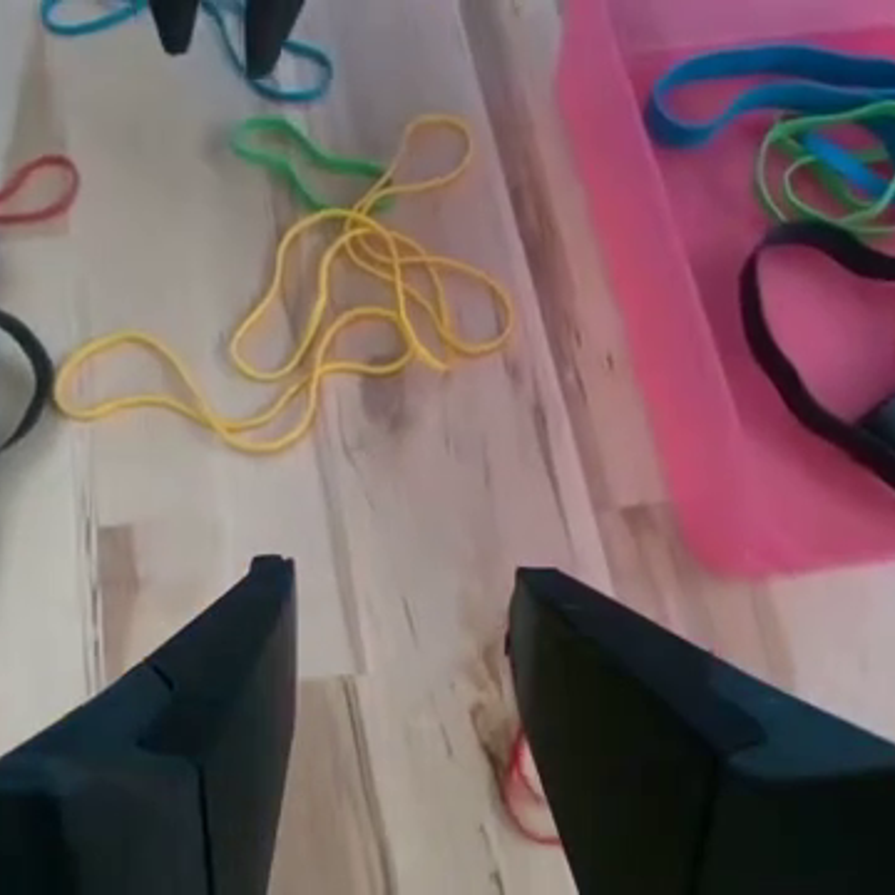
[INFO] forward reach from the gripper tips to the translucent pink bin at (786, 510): 0.162 meters
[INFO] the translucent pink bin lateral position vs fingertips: Right 0.147 meters
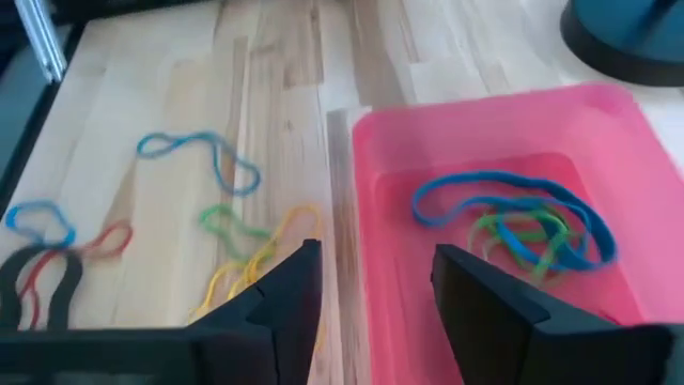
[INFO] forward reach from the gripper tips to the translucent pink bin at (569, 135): 0.177 meters
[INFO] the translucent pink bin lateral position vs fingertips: Right 0.164 meters
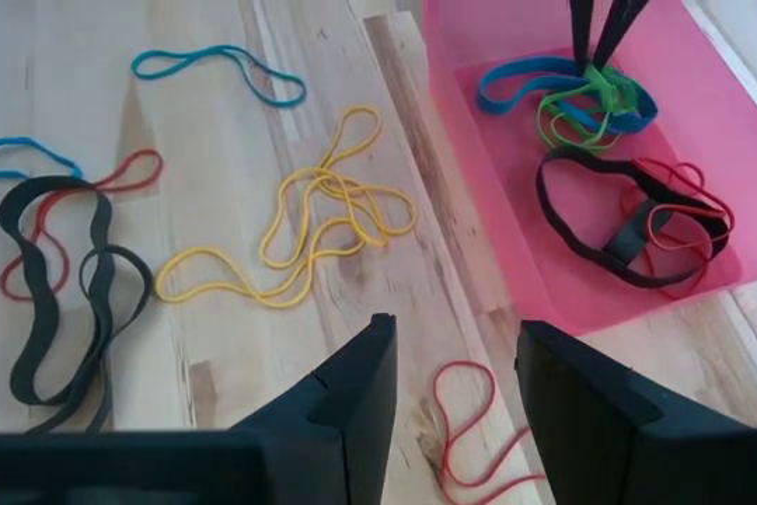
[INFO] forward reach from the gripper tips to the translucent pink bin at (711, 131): 0.247 meters
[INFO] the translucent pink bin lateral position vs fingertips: Right 0.203 meters
